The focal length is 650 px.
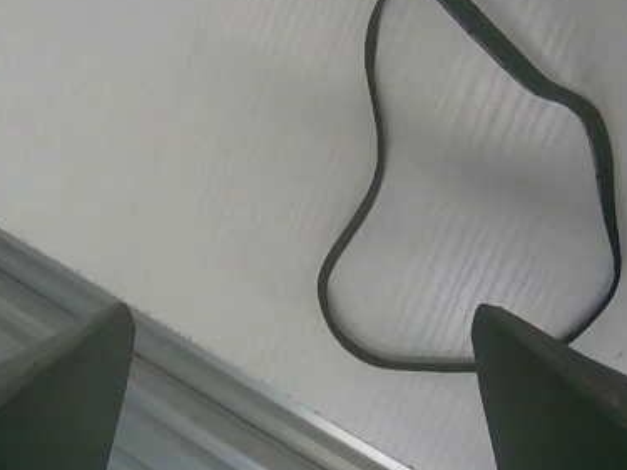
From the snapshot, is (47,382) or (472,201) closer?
(47,382)

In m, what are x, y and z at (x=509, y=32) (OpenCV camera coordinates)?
(0.068, -0.071, 0.230)

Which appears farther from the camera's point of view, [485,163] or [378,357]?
[378,357]

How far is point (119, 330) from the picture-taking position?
14.2 cm

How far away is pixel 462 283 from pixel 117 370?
5.90 inches

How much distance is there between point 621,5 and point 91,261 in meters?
0.255

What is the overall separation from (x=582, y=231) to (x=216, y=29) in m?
0.166

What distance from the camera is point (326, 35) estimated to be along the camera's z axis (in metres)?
0.256

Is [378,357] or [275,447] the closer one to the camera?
[378,357]

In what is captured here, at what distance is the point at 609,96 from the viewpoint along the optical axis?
221 millimetres

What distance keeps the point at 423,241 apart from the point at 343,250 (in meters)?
0.034

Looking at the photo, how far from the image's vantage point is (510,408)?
0.124 m

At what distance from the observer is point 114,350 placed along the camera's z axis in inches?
5.43

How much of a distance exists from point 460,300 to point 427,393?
0.141ft

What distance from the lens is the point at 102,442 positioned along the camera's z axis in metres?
0.131

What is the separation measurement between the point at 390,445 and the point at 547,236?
0.112 meters

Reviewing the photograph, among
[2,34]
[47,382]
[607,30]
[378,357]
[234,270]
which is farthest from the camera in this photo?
[2,34]

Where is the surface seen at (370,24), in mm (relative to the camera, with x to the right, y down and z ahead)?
(21, -79, 246)

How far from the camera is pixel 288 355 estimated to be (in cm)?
29.0

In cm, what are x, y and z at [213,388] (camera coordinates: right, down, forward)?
(-4.8, 7.4, 31.1)

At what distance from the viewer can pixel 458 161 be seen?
245 mm

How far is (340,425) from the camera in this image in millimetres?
286

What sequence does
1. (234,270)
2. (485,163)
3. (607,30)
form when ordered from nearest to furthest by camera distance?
(607,30), (485,163), (234,270)
